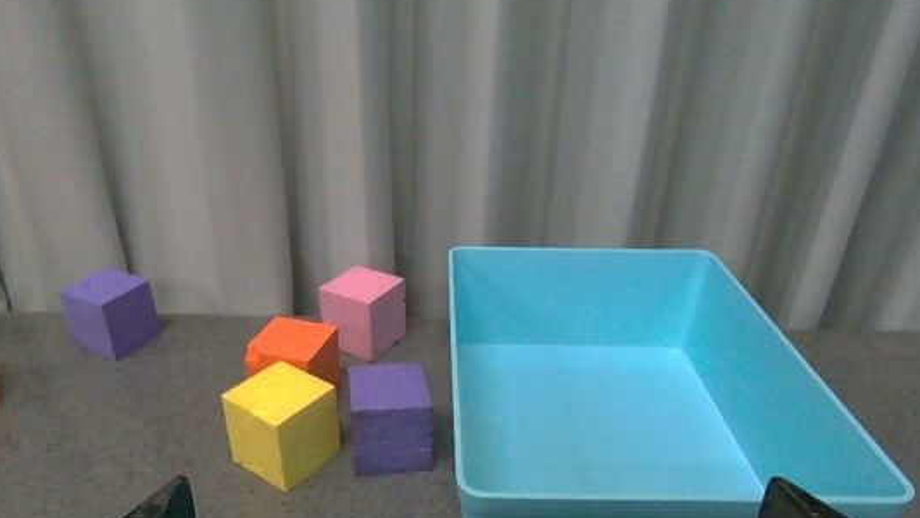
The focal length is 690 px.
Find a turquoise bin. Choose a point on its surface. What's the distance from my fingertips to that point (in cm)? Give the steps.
Where the fingertips would meet: pixel (460, 496), depth: about 10.0 cm
Turquoise bin: pixel (634, 401), depth: about 59.6 cm
Ahead = object depth - fingertip depth = 59.6 - 10.0 = 49.6 cm
Right of the fingertips: about 19.0 cm
Down from the fingertips: about 2.9 cm
Total distance = sqrt(ahead^2 + right^2 + down^2) = sqrt(49.6^2 + 19.0^2 + 2.9^2) = 53.2 cm
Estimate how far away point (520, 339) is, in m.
0.683
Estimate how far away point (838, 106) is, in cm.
65.0
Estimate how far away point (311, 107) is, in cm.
65.9
